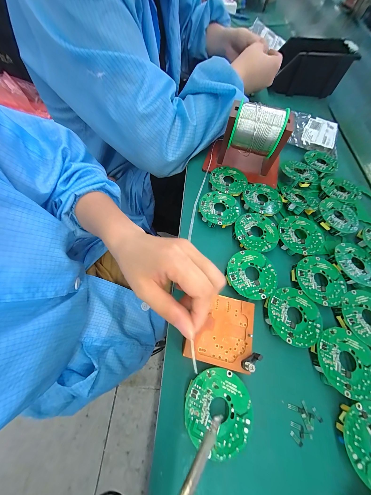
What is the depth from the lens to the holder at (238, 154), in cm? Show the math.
Edge pixels: (203, 162), (277, 181)
True size across the line of sight ≈ 13.2 cm
Size in the image = √((277 - 203)² + (181 - 162)²) = 76 px
Focal length ≈ 170 px
Depth = focal length × true size / size in the image = 170 × 13.2 / 76 = 29.5 cm
